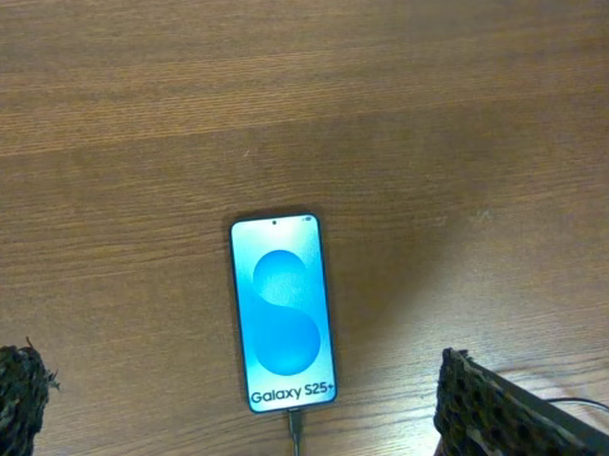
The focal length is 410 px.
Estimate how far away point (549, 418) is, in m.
0.064
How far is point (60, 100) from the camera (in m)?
0.332
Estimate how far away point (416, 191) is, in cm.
36.7
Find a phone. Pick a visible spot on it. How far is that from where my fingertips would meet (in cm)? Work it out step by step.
Where the fingertips would meet: at (246, 374), depth ≈ 9.5 cm
Phone: at (290, 371), depth ≈ 33.8 cm
Ahead = object depth - fingertip depth = 33.8 - 9.5 = 24.3 cm
Right of the fingertips ≈ 3.4 cm
Down from the fingertips ≈ 8.4 cm
Distance = √(ahead² + right² + down²) = √(24.3² + 3.4² + 8.4²) = 25.9 cm
